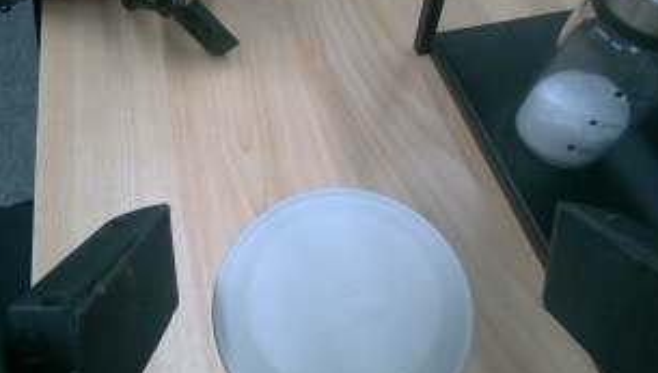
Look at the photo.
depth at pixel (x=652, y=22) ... 19.6 centimeters.
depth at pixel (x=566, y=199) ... 26.5 centimeters.
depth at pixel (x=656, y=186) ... 27.2 centimeters.
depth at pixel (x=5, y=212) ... 31.9 centimeters.
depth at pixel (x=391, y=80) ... 32.3 centimeters.
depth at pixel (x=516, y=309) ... 24.2 centimeters.
